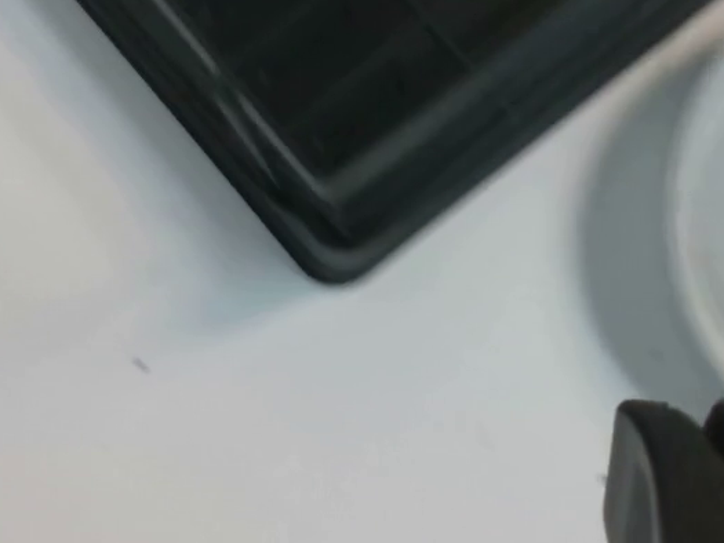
The distance between the lens and the spot at column 111, row 263 is 0.30 meters.
In camera coordinates, the spot at column 39, row 269 has a depth of 0.30 meters.
From where the picture was taken, the spot at column 6, row 53 is about 0.31 meters away.
